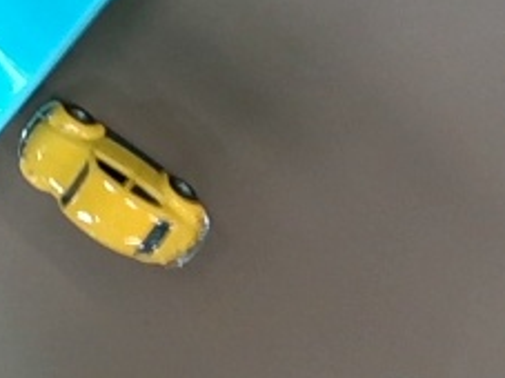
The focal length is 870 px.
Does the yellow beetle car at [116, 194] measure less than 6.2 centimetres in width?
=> yes
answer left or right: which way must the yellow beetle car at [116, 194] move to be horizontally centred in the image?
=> right
